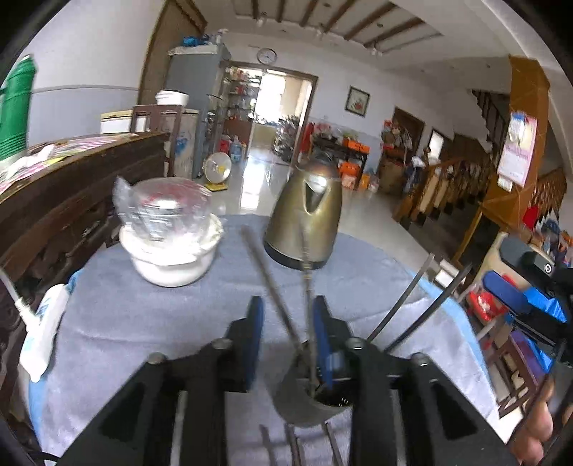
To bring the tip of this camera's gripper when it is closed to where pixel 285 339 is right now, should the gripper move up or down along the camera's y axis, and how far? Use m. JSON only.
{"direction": "down", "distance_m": 0.104}

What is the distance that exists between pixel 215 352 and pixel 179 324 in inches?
10.08

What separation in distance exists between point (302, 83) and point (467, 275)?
4356mm

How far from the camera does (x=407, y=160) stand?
4.356m

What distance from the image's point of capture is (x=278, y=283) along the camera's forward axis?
41.3 cm

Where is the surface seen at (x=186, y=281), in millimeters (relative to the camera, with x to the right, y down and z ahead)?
(-167, 60, 337)

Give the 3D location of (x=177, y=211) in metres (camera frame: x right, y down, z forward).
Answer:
(-0.149, -0.047, 0.275)

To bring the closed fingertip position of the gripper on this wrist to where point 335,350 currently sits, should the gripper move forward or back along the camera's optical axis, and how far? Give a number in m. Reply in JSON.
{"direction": "back", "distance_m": 0.050}

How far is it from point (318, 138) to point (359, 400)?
4252 mm

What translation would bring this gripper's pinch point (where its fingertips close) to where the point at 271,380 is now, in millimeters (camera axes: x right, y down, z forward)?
(-18, 138, 114)

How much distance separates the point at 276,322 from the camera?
333 mm

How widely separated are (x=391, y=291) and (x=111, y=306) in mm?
560

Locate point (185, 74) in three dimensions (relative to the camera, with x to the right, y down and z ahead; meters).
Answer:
(-1.196, -2.040, 1.817)

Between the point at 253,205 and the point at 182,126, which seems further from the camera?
the point at 253,205

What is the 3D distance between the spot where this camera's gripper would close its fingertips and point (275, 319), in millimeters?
223

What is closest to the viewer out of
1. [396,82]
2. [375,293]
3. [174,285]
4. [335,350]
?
[335,350]

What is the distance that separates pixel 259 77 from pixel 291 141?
62.18 inches

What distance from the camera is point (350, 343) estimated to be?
8.2cm

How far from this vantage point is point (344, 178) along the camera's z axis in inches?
154.98

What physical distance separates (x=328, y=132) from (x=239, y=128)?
5.820 feet

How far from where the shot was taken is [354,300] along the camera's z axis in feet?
1.369

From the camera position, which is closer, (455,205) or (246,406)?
(246,406)

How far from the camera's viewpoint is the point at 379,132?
403.3cm

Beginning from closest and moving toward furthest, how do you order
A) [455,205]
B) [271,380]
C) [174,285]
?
1. [271,380]
2. [174,285]
3. [455,205]

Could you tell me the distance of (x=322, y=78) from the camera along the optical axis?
3.395m

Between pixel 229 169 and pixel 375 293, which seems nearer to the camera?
pixel 375 293

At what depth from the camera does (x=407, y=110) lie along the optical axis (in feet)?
12.181
